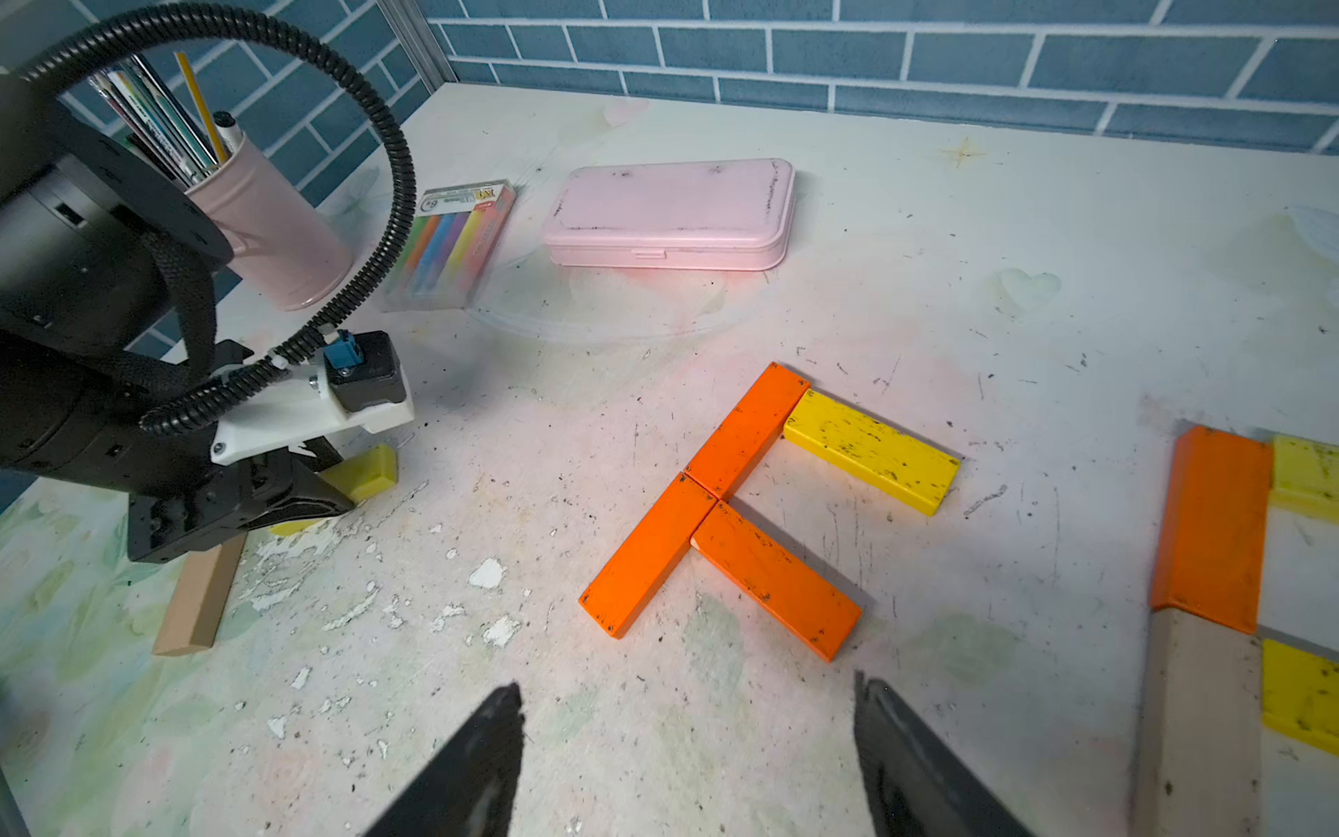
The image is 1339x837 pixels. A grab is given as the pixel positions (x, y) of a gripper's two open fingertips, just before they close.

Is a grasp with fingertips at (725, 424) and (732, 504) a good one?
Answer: No

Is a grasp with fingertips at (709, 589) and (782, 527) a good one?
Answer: Yes

